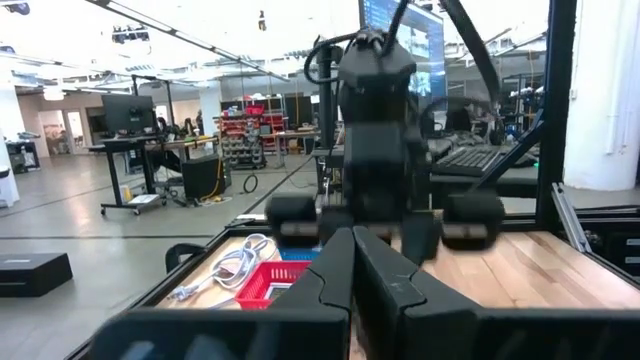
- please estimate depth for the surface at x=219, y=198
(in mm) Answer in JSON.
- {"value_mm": 4303}
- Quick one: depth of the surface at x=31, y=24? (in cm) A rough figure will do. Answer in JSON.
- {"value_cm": 454}
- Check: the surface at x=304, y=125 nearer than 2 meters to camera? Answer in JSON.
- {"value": false}
